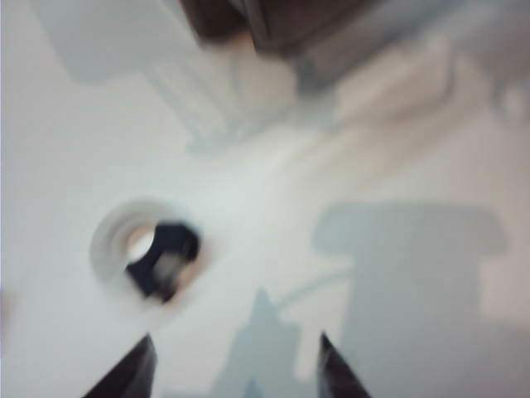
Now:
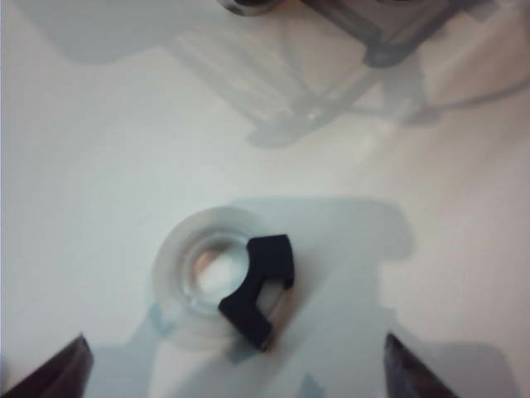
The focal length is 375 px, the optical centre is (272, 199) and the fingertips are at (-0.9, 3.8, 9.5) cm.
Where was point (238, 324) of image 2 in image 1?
[139, 281]
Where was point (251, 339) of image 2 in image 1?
[146, 291]
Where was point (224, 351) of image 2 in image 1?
[135, 300]
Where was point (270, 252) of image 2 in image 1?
[171, 231]
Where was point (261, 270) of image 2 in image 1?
[161, 244]
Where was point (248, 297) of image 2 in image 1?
[147, 262]
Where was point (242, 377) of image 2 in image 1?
[144, 320]
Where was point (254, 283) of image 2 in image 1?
[155, 252]
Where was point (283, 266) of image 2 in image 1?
[178, 242]
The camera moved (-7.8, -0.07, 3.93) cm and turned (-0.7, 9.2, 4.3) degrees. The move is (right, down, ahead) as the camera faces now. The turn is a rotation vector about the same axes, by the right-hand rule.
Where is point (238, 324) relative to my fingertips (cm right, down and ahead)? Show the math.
Match in image 1: (139, 281)
Lens distortion: small
With the camera's turn undone = (139, 281) rotated by (0.7, -9.2, -4.3) degrees = (74, 295)
Disparity in x = 74 - 238 = -164 px
Pixels from centre = 74 - 272 = -198 px
Depth = (focal length * move right - pixels from centre * move ahead) / disparity = (375 * (-7.8) - (-198) * 3.93) / (-164) = (-2925 - (-778.14)) / (-164) = -2146.86 / (-164) = 13.1 cm
Right of the camera = (x - centre x) * depth / focal length = (238 - 272) * 13.1 / 375 = -1.2 cm
Down from the camera = (y - centre y) * depth / focal length = (324 - 199) * 13.1 / 375 = 4.4 cm
From the fingertips = (right, down, depth) - fingertips = (-1.2, 4.4, 13.1) - (-0.9, 3.8, 9.5) = (-0.3, 0.6, 3.6) cm
Between the fingers? no
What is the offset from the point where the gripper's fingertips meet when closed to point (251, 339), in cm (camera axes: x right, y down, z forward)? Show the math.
Match in image 1: (146, 291)
Lens distortion: small
With the camera's turn undone = (146, 291) rotated by (0.7, -9.2, -4.3) degrees = (83, 305)
Disparity in x = 83 - 251 = -168 px
Pixels from centre = 83 - 272 = -189 px
Depth = (focal length * move right - pixels from centre * move ahead) / disparity = (375 * (-7.8) - (-189) * 3.93) / (-168) = (-2925 - (-742.77)) / (-168) = -2182.23 / (-168) = 13.0 cm
Right of the camera = (x - centre x) * depth / focal length = (251 - 272) * 13.0 / 375 = -0.7 cm
Down from the camera = (y - centre y) * depth / focal length = (339 - 199) * 13.0 / 375 = 4.9 cm
From the fingertips = (right, down, depth) - fingertips = (-0.7, 4.9, 13.0) - (-0.9, 3.8, 9.5) = (0.2, 1.1, 3.5) cm
Between the fingers? no
